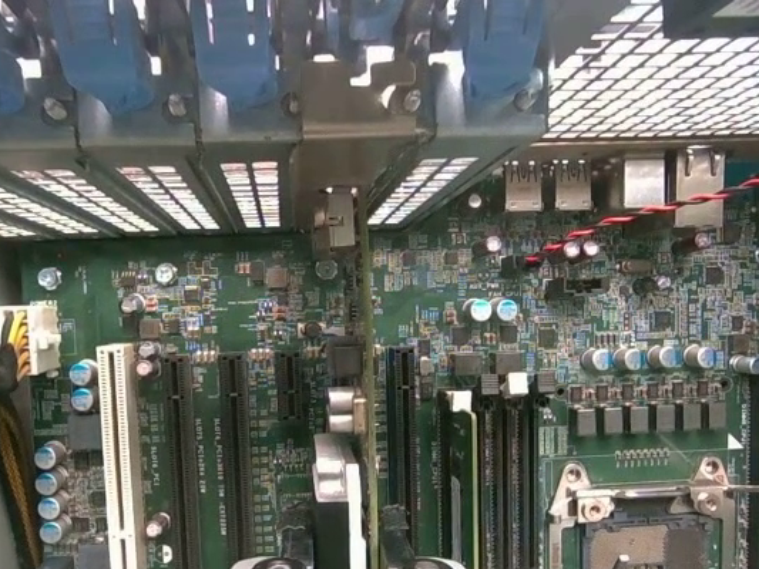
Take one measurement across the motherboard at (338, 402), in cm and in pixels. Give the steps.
True size ≈ 27.5 cm
Edges: (32, 387), (749, 423)
Size in the image = √((749 − 32)² + (423 − 387)²) = 718 px
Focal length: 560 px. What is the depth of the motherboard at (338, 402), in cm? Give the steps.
Distance = focal length × true size ÷ size in the image = 560 × 27.5 ÷ 718 = 21.4 cm
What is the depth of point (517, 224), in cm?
20.7
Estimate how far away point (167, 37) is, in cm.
9.1
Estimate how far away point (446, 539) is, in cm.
21.1
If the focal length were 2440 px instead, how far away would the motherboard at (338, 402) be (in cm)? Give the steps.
Distance = focal length × true size ÷ size in the image = 2440 × 27.5 ÷ 718 = 93.5 cm
